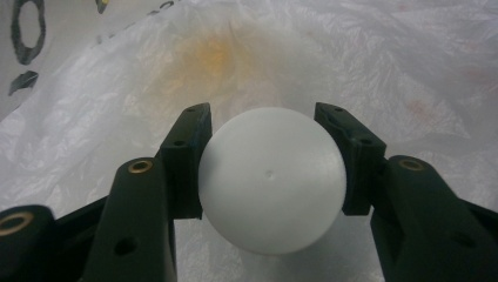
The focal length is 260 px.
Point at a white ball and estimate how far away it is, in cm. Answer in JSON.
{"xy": [271, 172], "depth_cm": 8.2}
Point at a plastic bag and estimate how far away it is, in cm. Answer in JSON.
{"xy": [389, 59], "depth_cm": 16.9}
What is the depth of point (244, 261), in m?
0.117
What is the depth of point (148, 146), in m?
0.165
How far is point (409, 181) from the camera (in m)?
0.069
